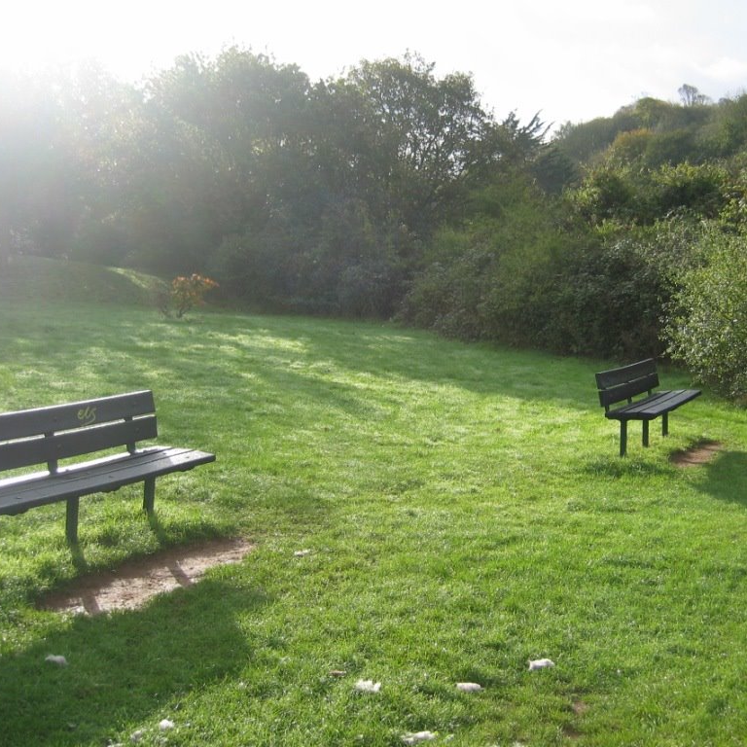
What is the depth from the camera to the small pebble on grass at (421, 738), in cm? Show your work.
Opposite edges: (402, 740), (435, 734)
Actual span across the view ≈ 14.6 cm
Span in the image = √((435 - 402)² + (740 - 734)²) = 34 px
Focal length ≈ 820 px
Depth = focal length · actual span / span in the image = 820 · 14.6 / 34 = 352.1 cm
